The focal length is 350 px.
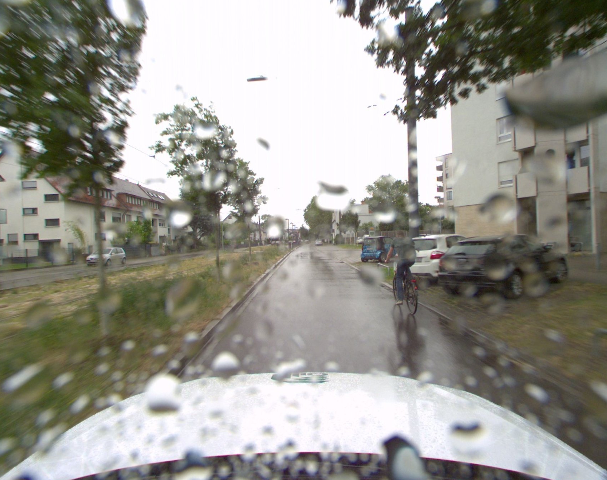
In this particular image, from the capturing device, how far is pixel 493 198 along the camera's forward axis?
71.5 ft

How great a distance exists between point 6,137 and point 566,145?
77.0ft

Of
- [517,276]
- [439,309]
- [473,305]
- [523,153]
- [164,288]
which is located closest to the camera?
[164,288]

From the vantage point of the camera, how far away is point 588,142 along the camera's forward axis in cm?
1848

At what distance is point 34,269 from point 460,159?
3039 centimetres

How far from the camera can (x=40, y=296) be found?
1109 cm

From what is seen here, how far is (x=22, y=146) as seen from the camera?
4.15m

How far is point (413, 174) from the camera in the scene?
15.0 m

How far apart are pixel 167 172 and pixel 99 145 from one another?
20.5 feet

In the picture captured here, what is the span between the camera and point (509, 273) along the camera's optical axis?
7.76m

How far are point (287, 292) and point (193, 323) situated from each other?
4351mm

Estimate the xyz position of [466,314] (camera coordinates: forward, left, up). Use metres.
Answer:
(6.73, -3.11, -1.41)

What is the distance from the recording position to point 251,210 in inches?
703

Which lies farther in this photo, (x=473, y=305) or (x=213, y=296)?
(x=213, y=296)

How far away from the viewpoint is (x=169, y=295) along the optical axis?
6702 millimetres

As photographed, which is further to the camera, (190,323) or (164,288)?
(164,288)

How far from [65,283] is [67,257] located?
19.7 meters

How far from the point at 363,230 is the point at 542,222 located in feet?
200

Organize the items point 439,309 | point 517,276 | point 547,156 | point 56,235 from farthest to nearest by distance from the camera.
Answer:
point 56,235
point 547,156
point 517,276
point 439,309

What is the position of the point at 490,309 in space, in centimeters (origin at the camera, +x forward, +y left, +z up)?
(706, -373, -137)

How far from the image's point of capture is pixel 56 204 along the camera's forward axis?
35131mm

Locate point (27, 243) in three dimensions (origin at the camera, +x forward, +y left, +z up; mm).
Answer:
(35162, 28644, -341)

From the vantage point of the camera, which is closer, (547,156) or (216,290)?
(216,290)
